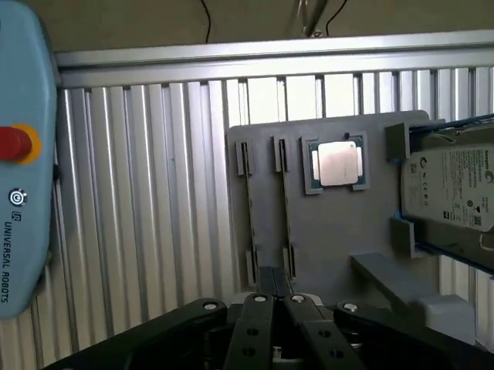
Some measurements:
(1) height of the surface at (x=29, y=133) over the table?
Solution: The surface at (x=29, y=133) is 1.7in above the table.
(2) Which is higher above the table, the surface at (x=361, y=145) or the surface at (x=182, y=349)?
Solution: The one that's higher is the surface at (x=182, y=349).
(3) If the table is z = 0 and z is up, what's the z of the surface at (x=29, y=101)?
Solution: Measured up from the table, the surface at (x=29, y=101) is at 1.7in.
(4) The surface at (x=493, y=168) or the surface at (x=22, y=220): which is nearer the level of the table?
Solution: The one that's lower is the surface at (x=22, y=220).
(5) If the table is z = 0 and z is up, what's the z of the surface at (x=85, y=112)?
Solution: Relative to the table, the height of the surface at (x=85, y=112) is 0.0in.
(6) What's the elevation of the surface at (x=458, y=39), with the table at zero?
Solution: Relative to the table, the height of the surface at (x=458, y=39) is 0.0in.
